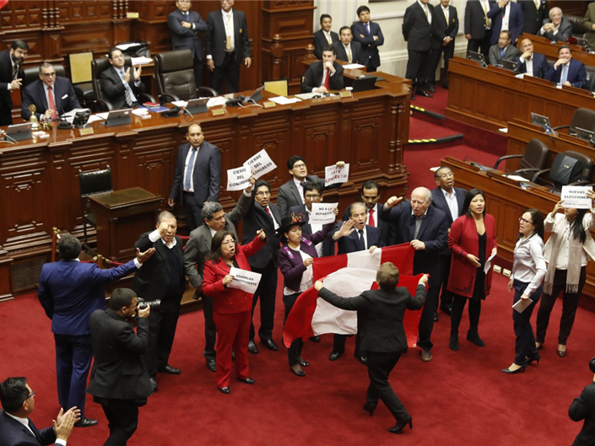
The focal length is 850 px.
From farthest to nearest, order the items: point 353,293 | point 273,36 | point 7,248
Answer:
point 273,36 > point 7,248 > point 353,293

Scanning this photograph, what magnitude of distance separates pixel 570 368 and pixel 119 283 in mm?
4134

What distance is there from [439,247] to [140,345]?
287cm

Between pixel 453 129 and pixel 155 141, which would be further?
pixel 453 129

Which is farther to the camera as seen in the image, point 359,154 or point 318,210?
point 359,154

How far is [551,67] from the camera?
1236 cm

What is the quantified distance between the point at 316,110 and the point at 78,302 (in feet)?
15.3

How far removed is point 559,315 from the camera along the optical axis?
26.8 ft

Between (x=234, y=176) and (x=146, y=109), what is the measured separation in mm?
2543

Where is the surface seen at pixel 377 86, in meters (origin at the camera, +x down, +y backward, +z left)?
(-1.71, -10.64, -1.00)

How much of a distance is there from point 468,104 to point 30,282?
25.1 feet

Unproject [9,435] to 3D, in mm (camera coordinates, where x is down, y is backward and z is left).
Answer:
(1077, -4324, 1457)

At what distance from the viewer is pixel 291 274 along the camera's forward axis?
6.67 m

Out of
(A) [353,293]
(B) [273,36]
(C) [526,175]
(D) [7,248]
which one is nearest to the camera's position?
(A) [353,293]

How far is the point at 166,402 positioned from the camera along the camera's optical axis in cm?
653

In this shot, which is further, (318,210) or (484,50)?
(484,50)

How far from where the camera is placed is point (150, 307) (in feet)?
20.8

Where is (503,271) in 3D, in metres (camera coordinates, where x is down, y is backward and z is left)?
(0.52, -9.06, -2.19)

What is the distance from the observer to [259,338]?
759 cm

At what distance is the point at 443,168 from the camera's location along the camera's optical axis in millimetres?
7661

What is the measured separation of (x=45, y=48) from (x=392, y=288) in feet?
23.2

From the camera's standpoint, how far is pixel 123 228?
26.2ft

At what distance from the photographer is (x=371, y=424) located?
6.32 m
